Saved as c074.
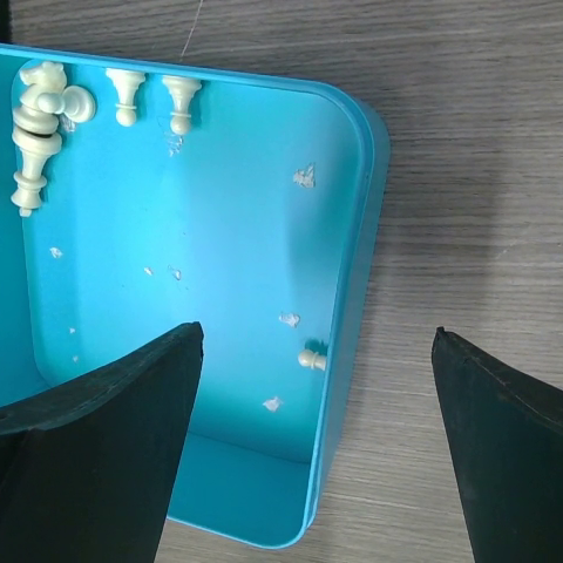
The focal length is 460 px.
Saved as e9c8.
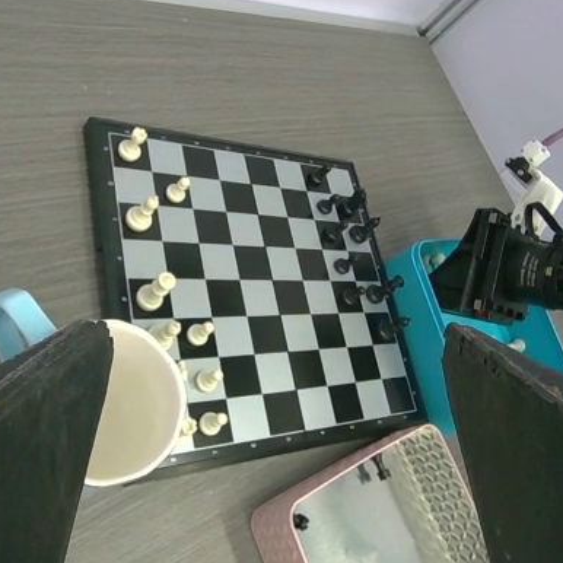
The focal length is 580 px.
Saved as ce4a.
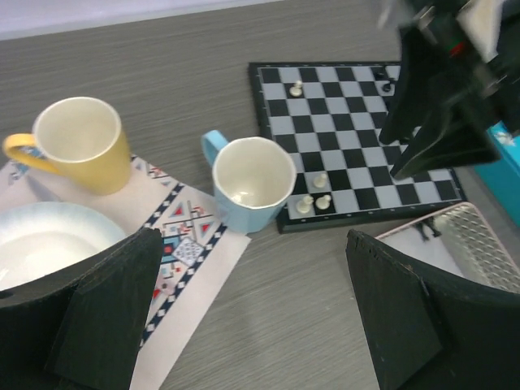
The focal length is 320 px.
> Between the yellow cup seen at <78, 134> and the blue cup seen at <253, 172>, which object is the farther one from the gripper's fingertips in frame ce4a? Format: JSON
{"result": "yellow cup"}
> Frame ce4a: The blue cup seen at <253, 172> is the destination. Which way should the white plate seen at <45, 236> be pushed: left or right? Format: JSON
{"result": "right"}
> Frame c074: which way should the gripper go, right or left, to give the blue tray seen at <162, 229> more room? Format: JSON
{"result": "right"}
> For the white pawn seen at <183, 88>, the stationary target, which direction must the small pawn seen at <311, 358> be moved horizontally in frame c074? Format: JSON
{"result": "left"}
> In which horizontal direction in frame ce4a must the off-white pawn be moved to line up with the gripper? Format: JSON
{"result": "left"}
